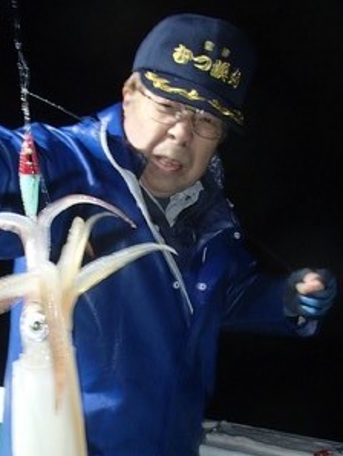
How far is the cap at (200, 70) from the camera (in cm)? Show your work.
Edges: (142, 41), (249, 86)
True span ≈ 18.2 cm
Span in the image = √((249 − 142)² + (86 − 41)²) = 116 px
Focal length ≈ 590 px
Distance from the camera = focal length × true span ÷ span in the image = 590 × 18.2 ÷ 116 = 92.6 cm
